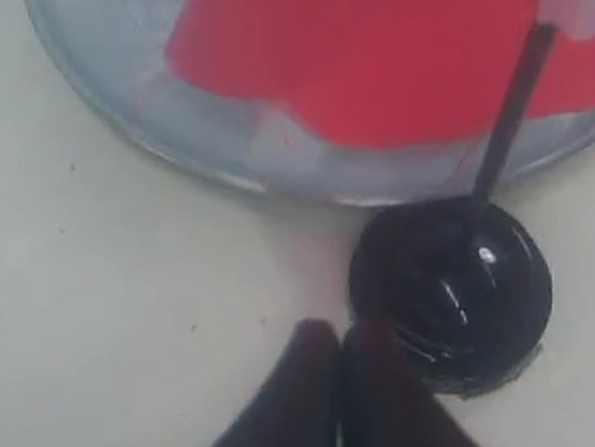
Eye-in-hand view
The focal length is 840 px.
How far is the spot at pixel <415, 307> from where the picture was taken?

Somewhere near 10.2 inches.

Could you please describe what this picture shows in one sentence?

A blurry view of a pale surface shows a shiny black round object with a thin dark stem beside a silvery round tray or plate with something red on it, with dark gripper tips at the bottom edge.

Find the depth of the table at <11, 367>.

10.7 inches from the camera.

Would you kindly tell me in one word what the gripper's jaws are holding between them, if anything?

Nothing

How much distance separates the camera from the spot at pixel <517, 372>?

That's 10.1 inches.

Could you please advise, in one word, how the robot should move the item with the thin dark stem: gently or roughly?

Gently

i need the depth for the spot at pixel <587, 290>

Roughly 10.9 inches from the viewpoint.

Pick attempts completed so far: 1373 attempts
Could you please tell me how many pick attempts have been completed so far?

1373 attempts

